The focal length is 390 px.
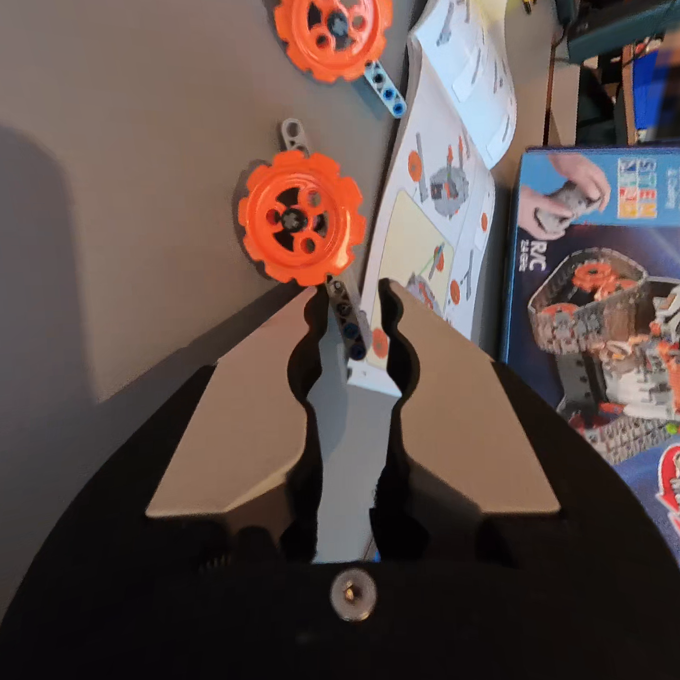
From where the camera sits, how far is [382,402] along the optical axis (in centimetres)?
19.1

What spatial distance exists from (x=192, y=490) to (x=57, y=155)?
0.079 metres

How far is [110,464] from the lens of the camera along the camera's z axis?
7.5 centimetres

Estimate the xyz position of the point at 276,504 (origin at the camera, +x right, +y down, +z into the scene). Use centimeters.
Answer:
(-1.1, 2.8, 7.1)

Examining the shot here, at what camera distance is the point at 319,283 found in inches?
5.00

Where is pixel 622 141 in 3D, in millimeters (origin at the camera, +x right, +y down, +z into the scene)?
(1501, -1055, 1947)

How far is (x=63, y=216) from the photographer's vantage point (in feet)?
0.298

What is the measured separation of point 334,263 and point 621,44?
0.684m

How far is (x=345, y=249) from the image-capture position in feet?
0.407

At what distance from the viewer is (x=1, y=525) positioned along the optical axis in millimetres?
86

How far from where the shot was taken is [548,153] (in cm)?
28.6

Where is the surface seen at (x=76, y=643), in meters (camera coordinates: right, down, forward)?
(-0.033, 0.038, 0.053)

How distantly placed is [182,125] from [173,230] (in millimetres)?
30

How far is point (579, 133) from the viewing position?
2025 mm

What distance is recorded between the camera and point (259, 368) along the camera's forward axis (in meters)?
0.095

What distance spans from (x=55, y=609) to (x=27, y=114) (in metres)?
0.093

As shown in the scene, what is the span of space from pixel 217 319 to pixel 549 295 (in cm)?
23.5

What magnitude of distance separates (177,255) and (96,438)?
0.165 ft
